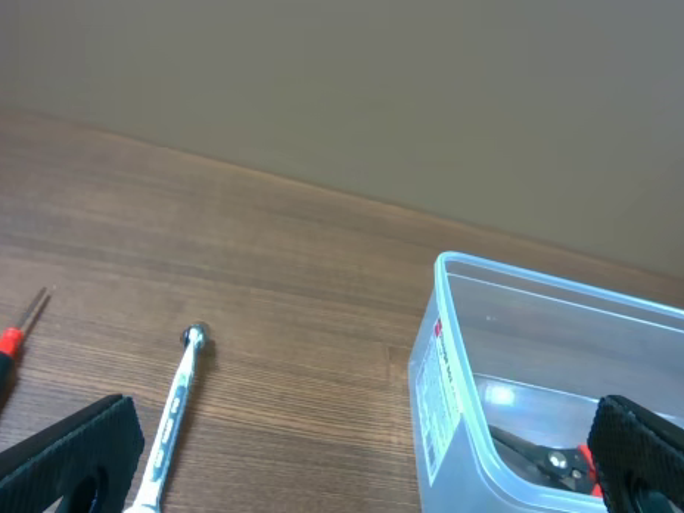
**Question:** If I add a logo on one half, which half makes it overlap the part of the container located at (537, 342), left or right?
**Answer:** right

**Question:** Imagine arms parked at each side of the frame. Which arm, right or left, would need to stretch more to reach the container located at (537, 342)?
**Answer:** left

